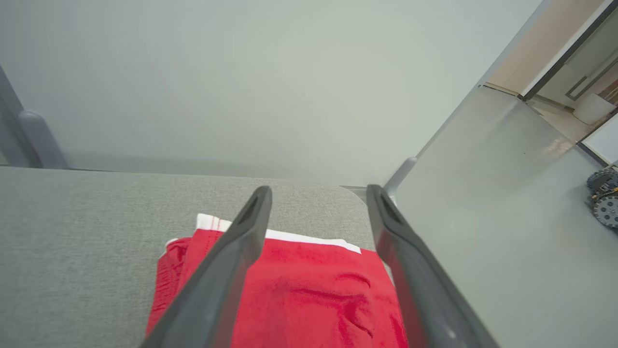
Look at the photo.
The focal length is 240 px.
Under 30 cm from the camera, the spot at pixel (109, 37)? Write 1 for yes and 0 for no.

0

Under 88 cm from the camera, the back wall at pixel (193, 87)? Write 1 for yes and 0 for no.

1

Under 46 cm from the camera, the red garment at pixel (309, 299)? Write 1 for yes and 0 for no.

1

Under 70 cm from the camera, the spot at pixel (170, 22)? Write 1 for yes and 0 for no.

1

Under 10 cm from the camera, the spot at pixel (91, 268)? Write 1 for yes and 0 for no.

0

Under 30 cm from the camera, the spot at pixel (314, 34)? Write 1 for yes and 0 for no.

0

